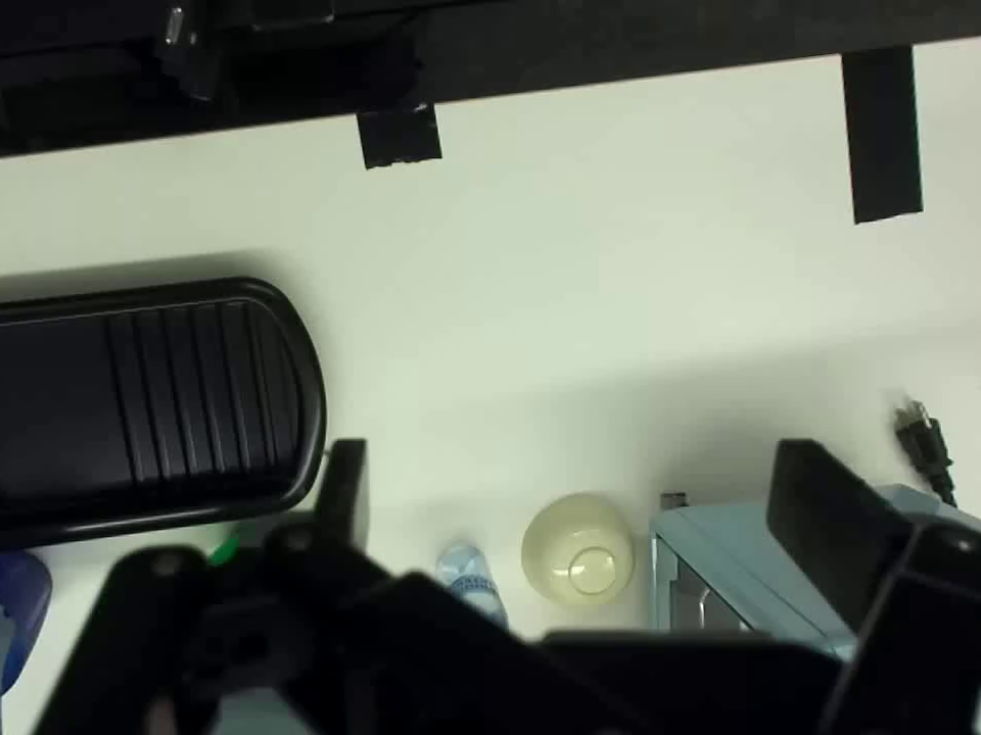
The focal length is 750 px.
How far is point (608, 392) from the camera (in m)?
0.521
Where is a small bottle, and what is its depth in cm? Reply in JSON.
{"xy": [462, 562], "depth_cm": 50.2}
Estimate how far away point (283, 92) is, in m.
0.471
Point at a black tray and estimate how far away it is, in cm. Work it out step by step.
Location: (107, 414)
Edge pixels: (95, 294), (121, 533)
Apparent size = √((121 − 95)² + (533 − 294)²) = 240 px
Real size ≈ 15.1 cm
Distance from the camera = focal length × real size ÷ apparent size = 750 × 15.1 ÷ 240 = 47.2 cm
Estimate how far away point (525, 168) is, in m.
0.490
